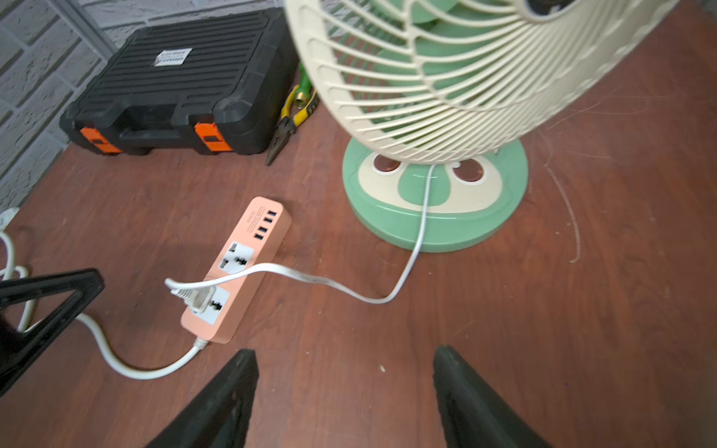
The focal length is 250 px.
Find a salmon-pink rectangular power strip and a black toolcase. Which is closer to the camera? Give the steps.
Salmon-pink rectangular power strip: at (255, 240), depth ≈ 30.3 cm
Black toolcase: at (205, 101), depth ≈ 36.1 cm
Comparison: 30.3 < 36.1
Answer: salmon-pink rectangular power strip
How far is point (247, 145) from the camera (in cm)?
37.8
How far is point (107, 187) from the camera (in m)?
0.457
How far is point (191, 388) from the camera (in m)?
0.272
